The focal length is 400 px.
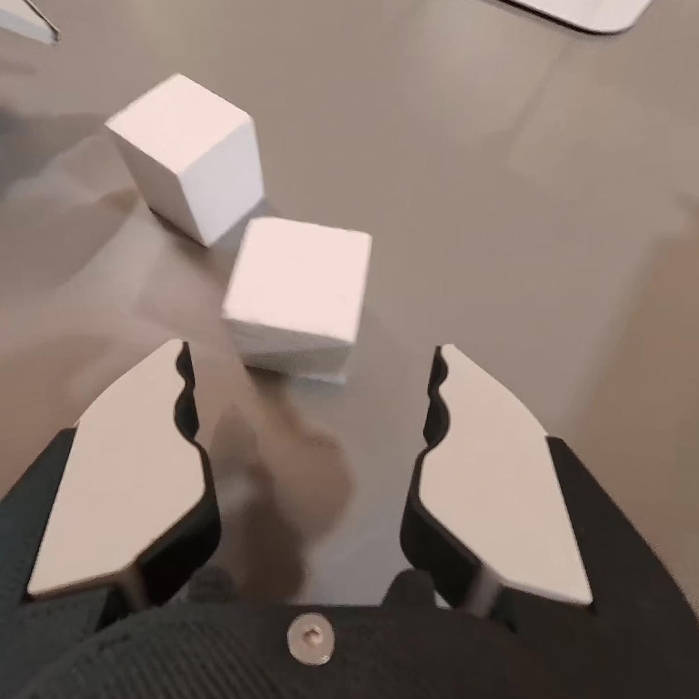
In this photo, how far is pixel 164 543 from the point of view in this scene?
62 mm

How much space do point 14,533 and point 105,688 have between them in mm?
34

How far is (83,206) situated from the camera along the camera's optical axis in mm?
216

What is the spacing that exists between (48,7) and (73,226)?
215 mm

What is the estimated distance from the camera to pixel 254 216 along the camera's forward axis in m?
0.223

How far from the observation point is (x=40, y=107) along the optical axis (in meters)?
0.245

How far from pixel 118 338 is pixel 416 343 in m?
0.146

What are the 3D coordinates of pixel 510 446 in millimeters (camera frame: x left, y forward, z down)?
(-34, 89, 22)

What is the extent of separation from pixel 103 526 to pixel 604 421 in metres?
0.201

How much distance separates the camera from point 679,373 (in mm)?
203

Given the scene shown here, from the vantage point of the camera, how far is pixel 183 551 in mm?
65

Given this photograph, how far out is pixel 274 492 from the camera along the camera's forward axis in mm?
163

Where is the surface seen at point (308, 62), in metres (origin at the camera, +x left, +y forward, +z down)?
(0.031, 0.281, -0.197)

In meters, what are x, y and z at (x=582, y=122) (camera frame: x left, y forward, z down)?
(-0.146, 0.274, -0.143)

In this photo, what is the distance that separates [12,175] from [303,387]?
8.57 inches

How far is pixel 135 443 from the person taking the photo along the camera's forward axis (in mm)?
80

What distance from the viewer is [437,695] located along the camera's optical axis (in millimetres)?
45

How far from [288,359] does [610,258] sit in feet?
0.603
